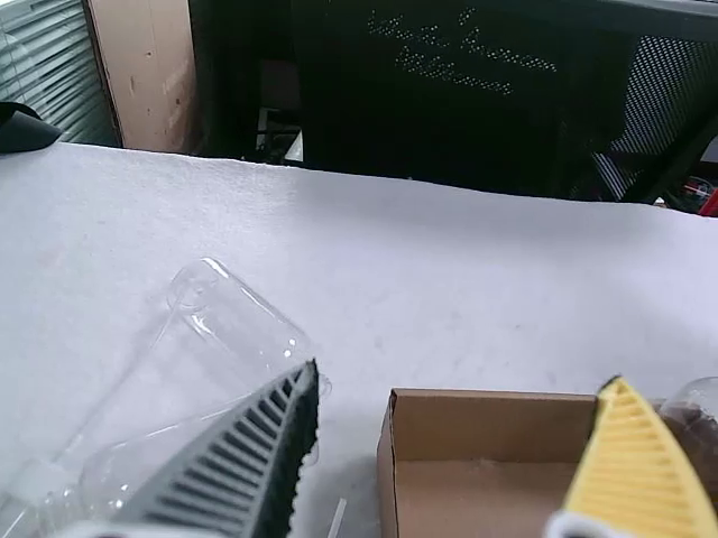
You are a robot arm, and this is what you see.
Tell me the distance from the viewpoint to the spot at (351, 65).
Approximately 0.495 metres.
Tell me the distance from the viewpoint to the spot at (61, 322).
Approximately 0.296 metres.
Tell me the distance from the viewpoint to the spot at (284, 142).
Approximately 1.555 metres.
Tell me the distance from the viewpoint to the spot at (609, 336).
Approximately 0.340 metres.
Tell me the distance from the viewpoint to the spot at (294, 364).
Approximately 0.291 metres.
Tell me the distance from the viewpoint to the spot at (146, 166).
Approximately 0.433 metres.
